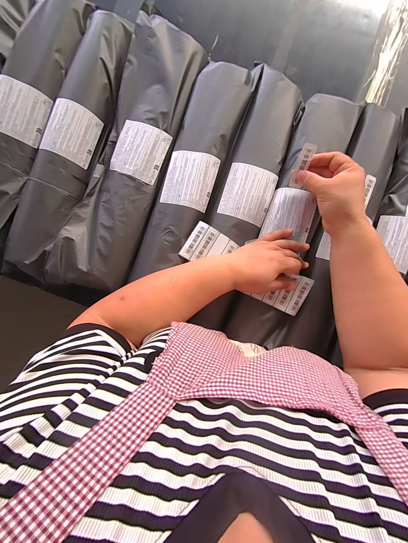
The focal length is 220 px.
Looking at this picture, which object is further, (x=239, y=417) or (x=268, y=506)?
(x=239, y=417)

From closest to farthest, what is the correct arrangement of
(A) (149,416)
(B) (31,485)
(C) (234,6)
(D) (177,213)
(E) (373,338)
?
(B) (31,485)
(A) (149,416)
(E) (373,338)
(D) (177,213)
(C) (234,6)

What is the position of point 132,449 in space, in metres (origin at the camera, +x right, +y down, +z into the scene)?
(-0.053, 0.130, 0.163)

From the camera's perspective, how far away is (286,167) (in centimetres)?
41.4

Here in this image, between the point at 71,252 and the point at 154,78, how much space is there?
1.156ft

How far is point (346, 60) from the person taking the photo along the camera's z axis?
49.1 centimetres

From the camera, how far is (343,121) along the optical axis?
1.301 ft

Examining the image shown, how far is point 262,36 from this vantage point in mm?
498

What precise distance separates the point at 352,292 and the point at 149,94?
48.7cm

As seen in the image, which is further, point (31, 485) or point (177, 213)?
point (177, 213)

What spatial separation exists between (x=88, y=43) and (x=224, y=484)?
2.160 feet

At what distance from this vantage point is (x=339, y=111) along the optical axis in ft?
1.311

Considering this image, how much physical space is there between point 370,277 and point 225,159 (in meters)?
0.309

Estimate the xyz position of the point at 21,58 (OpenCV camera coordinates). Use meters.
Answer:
(-0.332, -0.387, 0.404)

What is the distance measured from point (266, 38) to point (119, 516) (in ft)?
2.570

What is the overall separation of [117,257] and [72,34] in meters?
0.443

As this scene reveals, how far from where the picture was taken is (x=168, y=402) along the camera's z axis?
0.199m

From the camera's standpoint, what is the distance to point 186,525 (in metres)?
0.137

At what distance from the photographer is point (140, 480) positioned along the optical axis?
150mm

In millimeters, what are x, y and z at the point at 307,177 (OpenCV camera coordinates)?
(164, -148, 351)

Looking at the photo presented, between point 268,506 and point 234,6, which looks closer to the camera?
point 268,506

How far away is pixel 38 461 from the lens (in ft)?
0.477

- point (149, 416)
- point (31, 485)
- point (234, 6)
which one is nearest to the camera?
point (31, 485)
